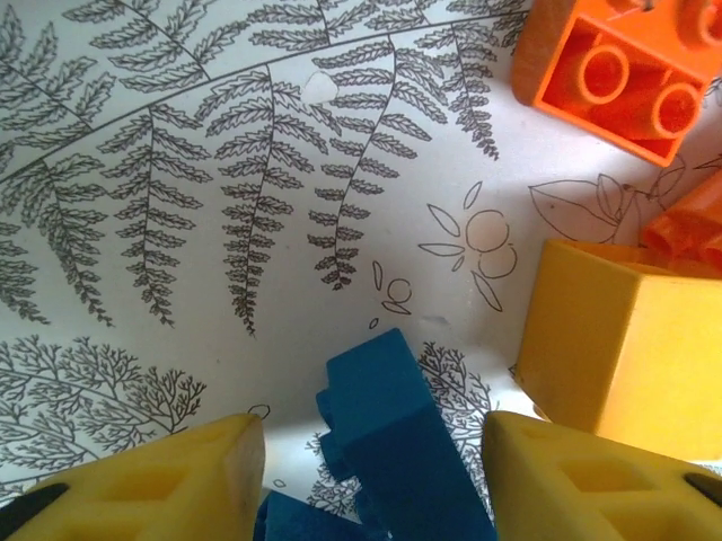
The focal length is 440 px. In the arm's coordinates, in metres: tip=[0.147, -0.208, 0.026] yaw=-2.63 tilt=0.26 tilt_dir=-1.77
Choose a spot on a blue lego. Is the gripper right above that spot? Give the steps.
Blue lego: at (389, 440)
Spot straight below the gripper: (373, 431)
Error right in the image ≈ 0.001 m
Error up in the image ≈ 0.006 m (measured parallel to the ground, though from here the point appears below the landing spot)
Image right, in the arm's axes = (cos(yaw), sin(yaw)) = (cos(-2.63), sin(-2.63)) = (-0.872, -0.490)
Image up, in the arm's axes = (-sin(yaw), cos(yaw)) = (0.490, -0.872)
Move = error right × image right + error up × image up = 0.001 × (-0.872, -0.490) + 0.006 × (0.490, -0.872) = (0.002, -0.006) m
Target = tip + move = (0.147, -0.208) + (0.002, -0.006) = (0.149, -0.214) m
Length of the move = √(0.002² + (-0.006)²) = 0.006 m
Lined up (within 0.02 m)? 0.006 < 0.02, so yes
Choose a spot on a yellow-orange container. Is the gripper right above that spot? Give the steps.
Yellow-orange container: at (621, 357)
Spot straight below the gripper: (373, 431)
Error right in the image ≈ 0.044 m
Error up in the image ≈ 0.020 m
Image right, in the arm's axes = (cos(yaw), sin(yaw)) = (cos(-2.63), sin(-2.63)) = (-0.872, -0.490)
Image up, in the arm's axes = (-sin(yaw), cos(yaw)) = (0.490, -0.872)
Move = error right × image right + error up × image up = 0.044 × (-0.872, -0.490) + 0.020 × (0.490, -0.872) = (-0.029, -0.039) m
Target = tip + move = (0.147, -0.208) + (-0.029, -0.039) = (0.118, -0.247) m
Length of the move = √((-0.029)² + (-0.039)²) = 0.049 m
Lined up (within 0.02 m)? 0.049 ≥ 0.02, so no
